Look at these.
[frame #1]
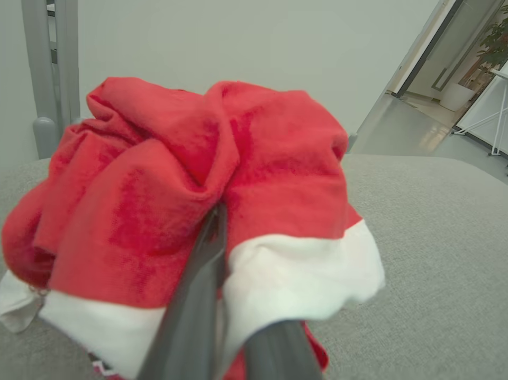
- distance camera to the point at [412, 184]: 42.8 centimeters.
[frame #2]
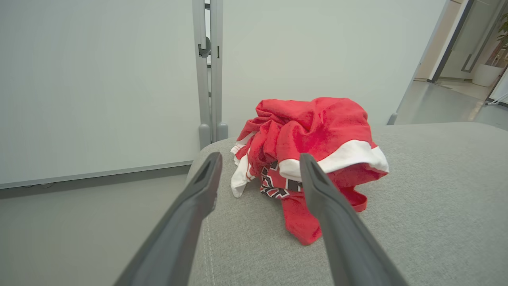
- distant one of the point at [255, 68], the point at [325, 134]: The point at [255, 68].
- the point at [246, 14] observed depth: 58.1 centimeters.
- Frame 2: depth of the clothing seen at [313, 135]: 20.7 centimeters.
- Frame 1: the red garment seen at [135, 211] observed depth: 7.8 centimeters.
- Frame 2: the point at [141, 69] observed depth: 56.6 centimeters.
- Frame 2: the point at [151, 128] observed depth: 66.3 centimeters.
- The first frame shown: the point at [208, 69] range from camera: 58.0 centimeters.
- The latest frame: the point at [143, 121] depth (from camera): 64.3 centimeters.
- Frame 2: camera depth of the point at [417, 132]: 48.3 centimeters.
